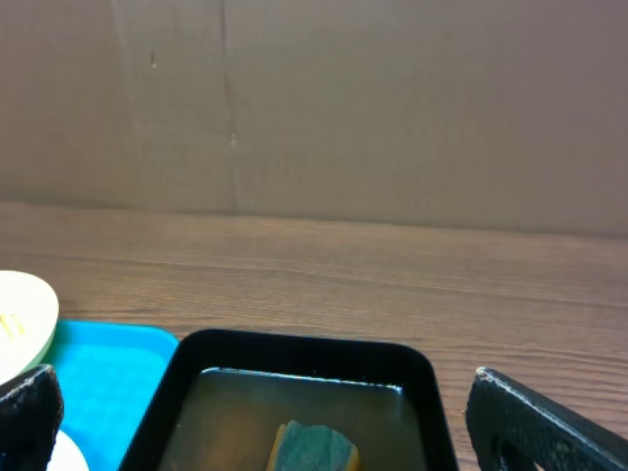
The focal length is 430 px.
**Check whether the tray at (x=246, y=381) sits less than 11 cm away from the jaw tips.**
Nope.

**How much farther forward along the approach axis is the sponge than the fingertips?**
10.3 cm.

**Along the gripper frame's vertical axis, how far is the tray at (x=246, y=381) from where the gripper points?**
Down by 17.5 cm.

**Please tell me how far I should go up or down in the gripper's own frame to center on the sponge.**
Down by 14.9 cm.

